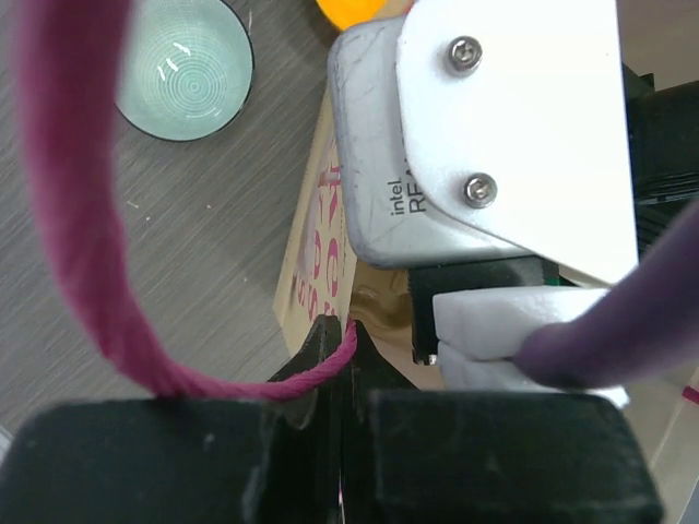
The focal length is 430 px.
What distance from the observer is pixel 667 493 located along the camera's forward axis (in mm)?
433

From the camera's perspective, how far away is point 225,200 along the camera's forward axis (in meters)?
0.383

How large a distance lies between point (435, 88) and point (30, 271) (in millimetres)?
440

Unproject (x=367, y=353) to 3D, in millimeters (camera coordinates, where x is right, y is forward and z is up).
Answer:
(4, 101, -21)

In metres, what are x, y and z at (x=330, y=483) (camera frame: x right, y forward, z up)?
(-0.003, 0.062, -0.032)

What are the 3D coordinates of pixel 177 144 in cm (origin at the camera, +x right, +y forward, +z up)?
(-15.2, 37.5, 10.5)

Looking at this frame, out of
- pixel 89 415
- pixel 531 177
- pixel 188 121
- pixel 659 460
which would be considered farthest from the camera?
pixel 659 460

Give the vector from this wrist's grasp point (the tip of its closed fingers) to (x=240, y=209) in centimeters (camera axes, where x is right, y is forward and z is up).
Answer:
(-9.5, 23.6, 6.8)

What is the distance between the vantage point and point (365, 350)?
0.336 ft

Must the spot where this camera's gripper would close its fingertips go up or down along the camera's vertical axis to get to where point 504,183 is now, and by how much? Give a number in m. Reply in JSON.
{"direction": "up", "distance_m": 0.032}

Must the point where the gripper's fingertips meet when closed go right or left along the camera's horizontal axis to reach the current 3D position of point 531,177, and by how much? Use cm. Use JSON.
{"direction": "right", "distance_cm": 3.5}

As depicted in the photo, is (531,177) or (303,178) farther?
(303,178)

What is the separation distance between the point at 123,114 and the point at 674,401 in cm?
56.0

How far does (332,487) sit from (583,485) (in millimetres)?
43

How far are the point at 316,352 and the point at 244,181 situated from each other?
30.8 cm

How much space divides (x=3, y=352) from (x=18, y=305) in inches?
1.90

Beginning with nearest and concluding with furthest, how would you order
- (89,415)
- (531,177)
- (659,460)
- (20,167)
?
(89,415) → (531,177) → (20,167) → (659,460)

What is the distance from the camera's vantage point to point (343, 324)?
125 mm

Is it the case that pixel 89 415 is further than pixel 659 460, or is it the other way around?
pixel 659 460

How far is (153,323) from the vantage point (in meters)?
0.398

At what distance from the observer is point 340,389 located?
0.082m

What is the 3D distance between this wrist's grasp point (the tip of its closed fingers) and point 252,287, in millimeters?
261

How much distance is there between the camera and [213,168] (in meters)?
0.379

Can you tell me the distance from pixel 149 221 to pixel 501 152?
0.373 meters

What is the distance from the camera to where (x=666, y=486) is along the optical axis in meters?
0.433

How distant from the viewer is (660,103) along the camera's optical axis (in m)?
0.115
